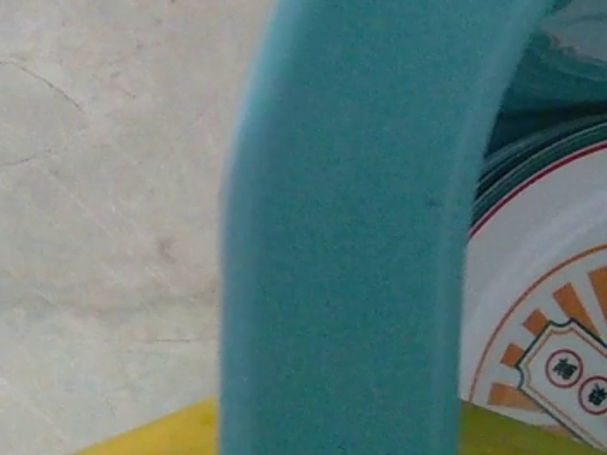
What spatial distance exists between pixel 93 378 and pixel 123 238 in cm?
4.6

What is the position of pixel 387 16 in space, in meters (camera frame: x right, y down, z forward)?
(0.007, -0.018, 0.056)

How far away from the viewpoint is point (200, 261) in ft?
0.745

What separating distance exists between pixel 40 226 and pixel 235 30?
0.091m

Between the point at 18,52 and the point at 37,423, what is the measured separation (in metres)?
0.121

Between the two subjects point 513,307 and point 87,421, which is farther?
point 87,421

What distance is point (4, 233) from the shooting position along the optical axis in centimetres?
22.3

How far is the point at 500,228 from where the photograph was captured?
19.1 centimetres

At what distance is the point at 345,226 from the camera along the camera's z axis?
5.6 cm

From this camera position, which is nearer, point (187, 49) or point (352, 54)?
point (352, 54)

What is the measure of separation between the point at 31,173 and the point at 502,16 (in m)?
0.197

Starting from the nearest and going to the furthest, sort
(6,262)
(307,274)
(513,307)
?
(307,274), (513,307), (6,262)

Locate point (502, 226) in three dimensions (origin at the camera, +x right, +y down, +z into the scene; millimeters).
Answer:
(57, 0, 191)

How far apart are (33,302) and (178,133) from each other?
0.072 meters

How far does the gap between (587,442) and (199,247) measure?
13.2cm

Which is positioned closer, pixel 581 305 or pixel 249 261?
pixel 249 261

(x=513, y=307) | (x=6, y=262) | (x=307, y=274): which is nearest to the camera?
(x=307, y=274)

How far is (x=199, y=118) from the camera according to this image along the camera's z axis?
0.739 ft

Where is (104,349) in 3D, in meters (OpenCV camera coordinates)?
(-0.065, 0.039, 0.226)

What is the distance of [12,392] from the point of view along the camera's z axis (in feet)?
0.739

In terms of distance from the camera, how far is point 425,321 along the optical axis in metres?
0.056

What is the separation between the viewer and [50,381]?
0.226 m

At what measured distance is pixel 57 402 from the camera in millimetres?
226
